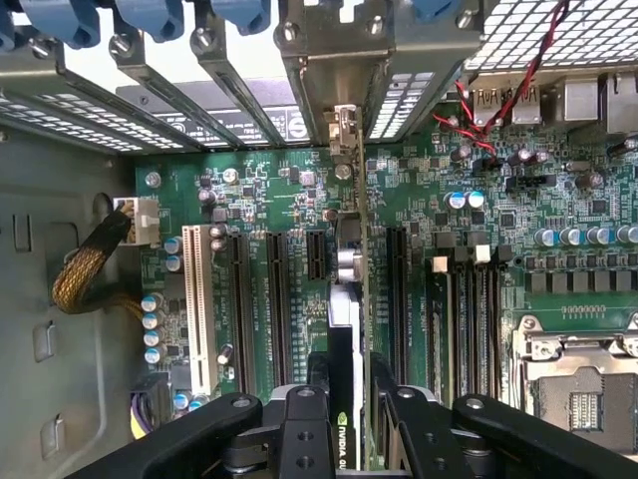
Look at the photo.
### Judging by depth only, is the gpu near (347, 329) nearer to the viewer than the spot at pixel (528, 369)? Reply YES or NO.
YES

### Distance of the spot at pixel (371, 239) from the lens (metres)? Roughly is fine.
0.20 metres

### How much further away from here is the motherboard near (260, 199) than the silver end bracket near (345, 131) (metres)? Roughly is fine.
0.05 metres

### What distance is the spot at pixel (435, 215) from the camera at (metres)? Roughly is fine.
0.20 metres

